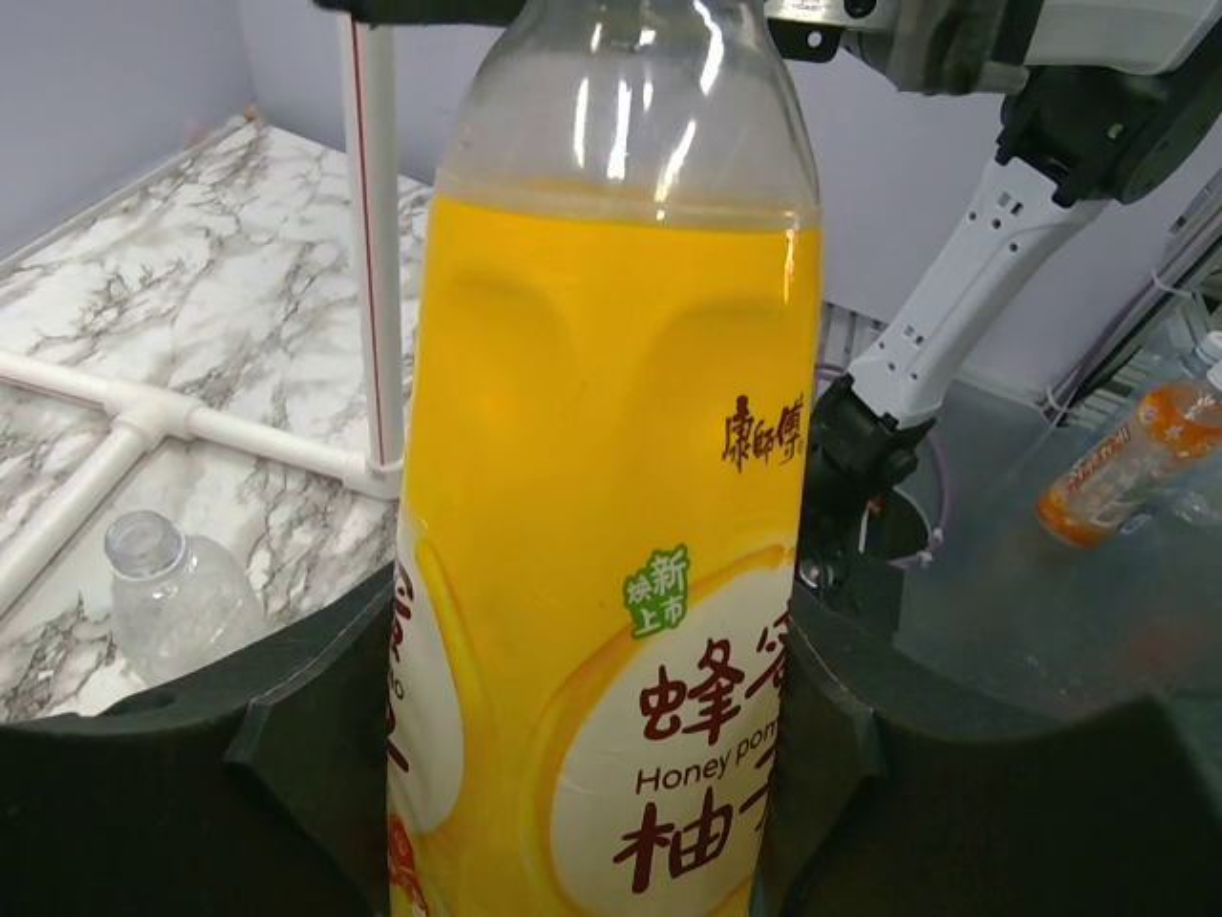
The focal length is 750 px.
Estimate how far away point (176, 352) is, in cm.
65.4
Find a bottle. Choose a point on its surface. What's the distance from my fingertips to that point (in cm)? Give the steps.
Where the fingertips would meet: pixel (583, 562), depth ≈ 14.9 cm
Bottle: pixel (621, 300), depth ≈ 7.5 cm
Forward = object depth - fingertip depth = 7.5 - 14.9 = -7.4 cm
Right of the fingertips ≈ 0.7 cm
Down from the fingertips ≈ -3.6 cm
Distance = sqrt(forward^2 + right^2 + down^2) = sqrt((-7.4)^2 + 0.7^2 + (-3.6)^2) = 8.3 cm
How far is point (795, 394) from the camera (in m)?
0.09
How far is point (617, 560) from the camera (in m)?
0.08
